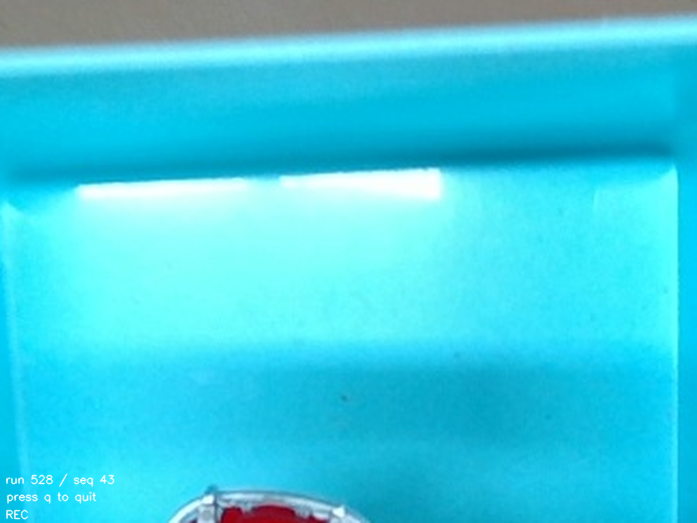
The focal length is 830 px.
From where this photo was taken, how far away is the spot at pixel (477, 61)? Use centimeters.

approx. 16.8 centimetres

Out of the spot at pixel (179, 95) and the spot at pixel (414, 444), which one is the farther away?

the spot at pixel (414, 444)

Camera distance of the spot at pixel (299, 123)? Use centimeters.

approx. 21.1 centimetres

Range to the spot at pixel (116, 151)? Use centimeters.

approx. 23.5 centimetres

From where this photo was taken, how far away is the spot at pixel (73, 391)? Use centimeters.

approx. 26.7 centimetres

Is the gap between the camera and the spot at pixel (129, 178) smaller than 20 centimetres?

no

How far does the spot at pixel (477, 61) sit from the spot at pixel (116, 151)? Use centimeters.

approx. 11.2 centimetres

